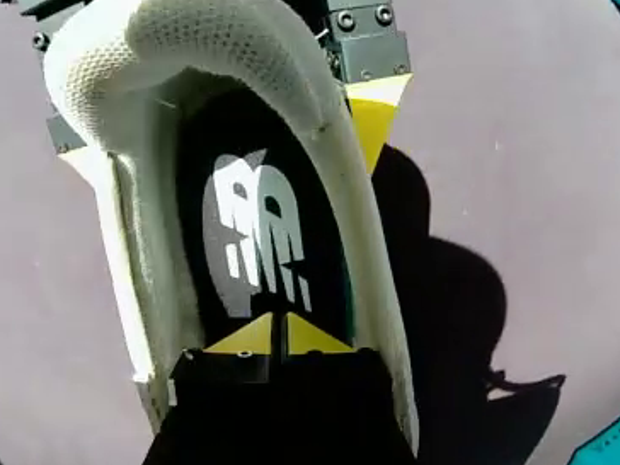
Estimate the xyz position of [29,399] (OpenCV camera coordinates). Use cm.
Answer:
(-19.1, 12.8, 17.6)

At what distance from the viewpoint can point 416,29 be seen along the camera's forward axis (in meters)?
0.150

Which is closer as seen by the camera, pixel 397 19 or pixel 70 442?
pixel 397 19

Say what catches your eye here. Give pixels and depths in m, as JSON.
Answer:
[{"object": "dark insole", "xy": [258, 215], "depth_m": 0.116}]

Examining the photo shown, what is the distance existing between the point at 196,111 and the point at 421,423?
21.7cm

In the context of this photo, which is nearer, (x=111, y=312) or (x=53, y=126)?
(x=53, y=126)

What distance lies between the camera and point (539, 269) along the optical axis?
0.185 metres

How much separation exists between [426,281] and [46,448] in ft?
0.987

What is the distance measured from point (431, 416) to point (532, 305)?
0.303ft

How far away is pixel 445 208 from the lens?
0.170m

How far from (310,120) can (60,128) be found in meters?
0.083

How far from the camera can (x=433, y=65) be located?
154 mm

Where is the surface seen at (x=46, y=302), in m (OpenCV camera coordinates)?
(-0.147, 0.046, 0.162)

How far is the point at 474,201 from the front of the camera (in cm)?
17.1

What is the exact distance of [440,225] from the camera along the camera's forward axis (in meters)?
0.172

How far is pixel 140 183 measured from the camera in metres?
0.078

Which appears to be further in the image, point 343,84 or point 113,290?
point 113,290

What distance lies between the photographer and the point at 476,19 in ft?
0.494
